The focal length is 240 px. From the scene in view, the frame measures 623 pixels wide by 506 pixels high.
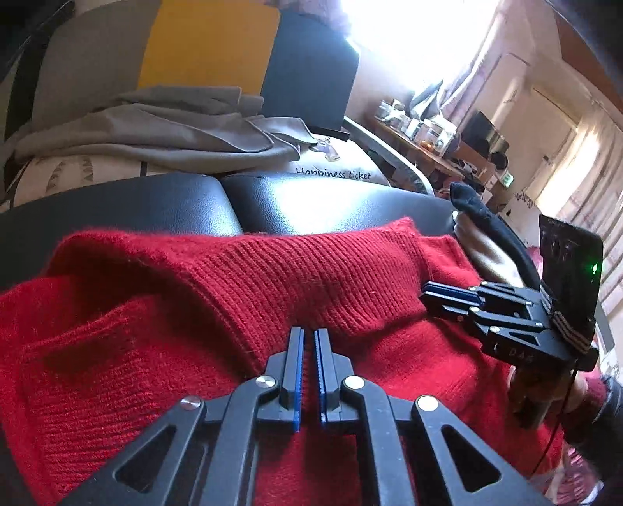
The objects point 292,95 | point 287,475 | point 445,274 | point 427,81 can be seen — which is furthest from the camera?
point 427,81

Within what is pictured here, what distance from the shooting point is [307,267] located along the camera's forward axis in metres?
0.13

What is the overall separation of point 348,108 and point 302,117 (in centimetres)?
52.4

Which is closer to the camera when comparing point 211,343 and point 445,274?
point 211,343

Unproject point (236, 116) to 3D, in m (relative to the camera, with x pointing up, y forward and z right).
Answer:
(0.414, 0.528, -0.185)

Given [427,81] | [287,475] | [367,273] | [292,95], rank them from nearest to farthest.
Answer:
[287,475] < [367,273] < [292,95] < [427,81]

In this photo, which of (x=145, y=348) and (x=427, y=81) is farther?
(x=427, y=81)

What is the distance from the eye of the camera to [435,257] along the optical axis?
0.23m

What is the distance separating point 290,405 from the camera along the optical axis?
0.228 feet

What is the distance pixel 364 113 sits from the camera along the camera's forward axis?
1.09 metres

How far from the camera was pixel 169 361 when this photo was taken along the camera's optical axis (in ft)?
0.27

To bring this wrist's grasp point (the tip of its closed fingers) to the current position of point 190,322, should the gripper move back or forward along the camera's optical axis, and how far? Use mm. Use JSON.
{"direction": "back", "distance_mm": 39}

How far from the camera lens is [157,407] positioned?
6.8 centimetres

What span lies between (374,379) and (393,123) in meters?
1.34

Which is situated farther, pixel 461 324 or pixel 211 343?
pixel 461 324

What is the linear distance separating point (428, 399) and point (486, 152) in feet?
9.19

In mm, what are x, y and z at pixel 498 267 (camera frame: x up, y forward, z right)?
(7, 315, 328)

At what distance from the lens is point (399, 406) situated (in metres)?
0.07

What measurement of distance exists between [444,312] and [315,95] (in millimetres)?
817

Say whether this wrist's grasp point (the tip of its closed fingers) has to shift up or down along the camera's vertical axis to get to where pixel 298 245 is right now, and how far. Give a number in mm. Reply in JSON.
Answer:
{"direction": "up", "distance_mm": 50}

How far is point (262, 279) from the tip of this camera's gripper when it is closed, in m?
0.04

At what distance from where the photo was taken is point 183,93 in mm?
405

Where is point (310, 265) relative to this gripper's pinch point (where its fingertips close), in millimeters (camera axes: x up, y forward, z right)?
(38, 1, 3)

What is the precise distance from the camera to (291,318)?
0.12 m

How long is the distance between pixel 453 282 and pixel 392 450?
8.12 inches

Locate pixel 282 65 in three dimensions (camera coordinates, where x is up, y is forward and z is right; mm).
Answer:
(641, 542, -74)

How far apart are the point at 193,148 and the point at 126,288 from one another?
17.05 inches
